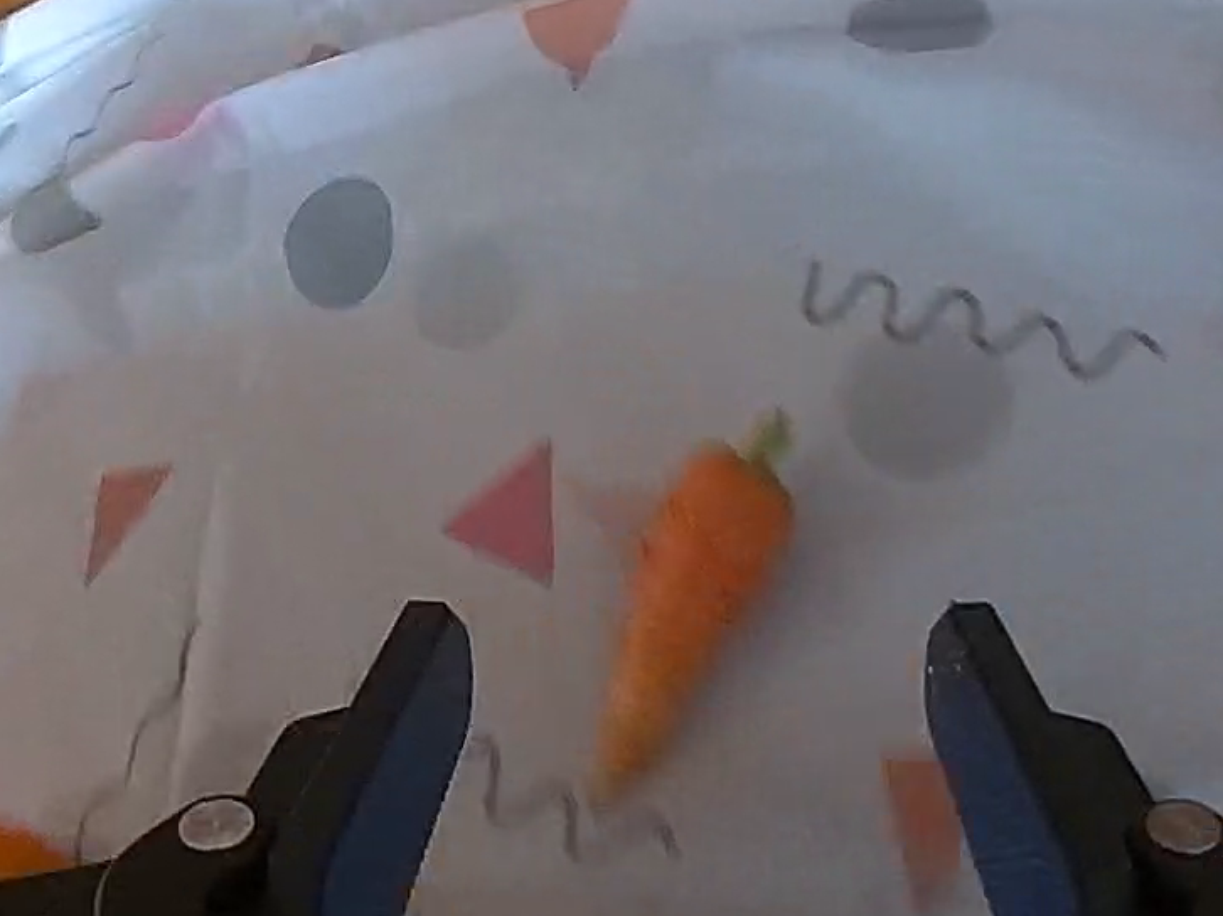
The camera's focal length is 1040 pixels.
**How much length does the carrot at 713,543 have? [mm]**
Roughly 70 millimeters.

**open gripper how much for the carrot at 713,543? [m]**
Something like 0.017 meters.

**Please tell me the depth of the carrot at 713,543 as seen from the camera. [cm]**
15.9 centimeters or so.

